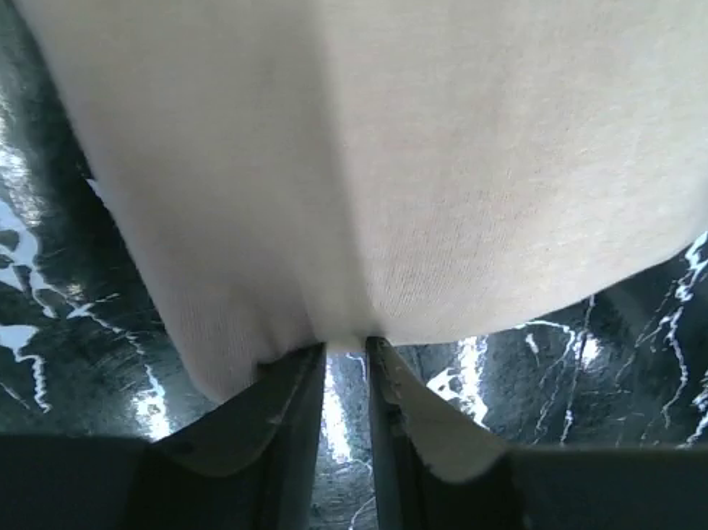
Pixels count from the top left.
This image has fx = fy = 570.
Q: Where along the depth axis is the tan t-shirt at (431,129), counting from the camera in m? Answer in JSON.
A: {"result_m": 0.132}
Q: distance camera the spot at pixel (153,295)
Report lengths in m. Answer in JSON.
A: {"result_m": 0.131}
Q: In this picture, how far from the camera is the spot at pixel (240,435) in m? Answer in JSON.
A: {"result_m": 0.080}
